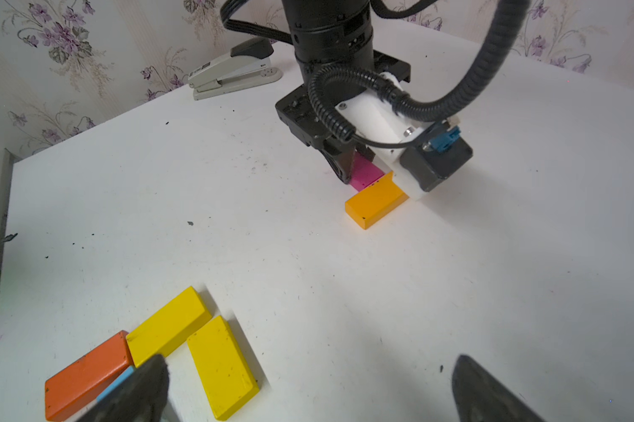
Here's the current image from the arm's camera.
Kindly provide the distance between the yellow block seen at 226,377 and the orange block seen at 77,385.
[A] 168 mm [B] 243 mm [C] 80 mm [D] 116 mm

D

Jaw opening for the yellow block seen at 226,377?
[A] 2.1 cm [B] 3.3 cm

B

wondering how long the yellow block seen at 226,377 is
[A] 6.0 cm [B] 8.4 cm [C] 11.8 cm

A

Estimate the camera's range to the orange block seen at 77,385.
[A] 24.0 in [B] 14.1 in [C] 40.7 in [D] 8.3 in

D

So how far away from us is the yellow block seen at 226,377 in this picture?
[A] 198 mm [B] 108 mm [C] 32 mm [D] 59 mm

A

